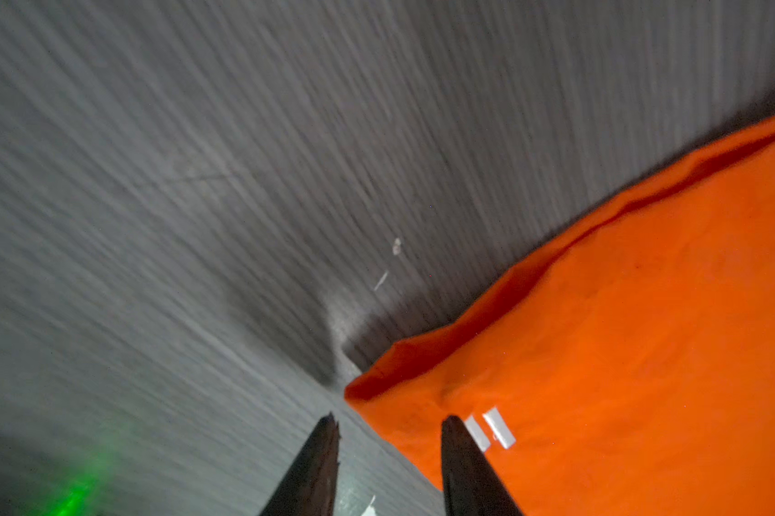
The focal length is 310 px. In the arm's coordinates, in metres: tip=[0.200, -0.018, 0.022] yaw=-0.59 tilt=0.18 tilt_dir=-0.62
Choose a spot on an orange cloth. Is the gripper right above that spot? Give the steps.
Orange cloth: pixel (649, 331)
Spot straight below the gripper: (378, 411)
Gap right in the image ≈ 0.097 m
Gap up in the image ≈ 0.019 m
Image right, in the arm's axes = (cos(yaw), sin(yaw)) = (cos(-0.59), sin(-0.59)) = (0.831, -0.556)
Image up, in the arm's axes = (-sin(yaw), cos(yaw)) = (0.556, 0.831)
Move = gap right * image right + gap up * image up = 0.097 * (0.831, -0.556) + 0.019 * (0.556, 0.831) = (0.091, -0.038) m
Target = tip + move = (0.200, -0.018) + (0.091, -0.038) = (0.291, -0.056) m
Length of the move = sqrt(0.091^2 + (-0.038)^2) = 0.099 m
Lined up (within 0.02 m)? 0.099 >= 0.02, so no
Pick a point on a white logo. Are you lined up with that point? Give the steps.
White logo: pixel (501, 429)
Spot straight below the gripper: (378, 411)
Gap right in the image ≈ 0.048 m
Gap up in the image ≈ -0.020 m
Image right, in the arm's axes = (cos(yaw), sin(yaw)) = (cos(-0.59), sin(-0.59)) = (0.831, -0.556)
Image up, in the arm's axes = (-sin(yaw), cos(yaw)) = (0.556, 0.831)
Move = gap right * image right + gap up * image up = 0.048 * (0.831, -0.556) + (-0.020) * (0.556, 0.831) = (0.029, -0.043) m
Target = tip + move = (0.200, -0.018) + (0.029, -0.043) = (0.229, -0.061) m
Length of the move = sqrt(0.029^2 + (-0.043)^2) = 0.052 m
Lined up (within 0.02 m)? 0.052 >= 0.02, so no
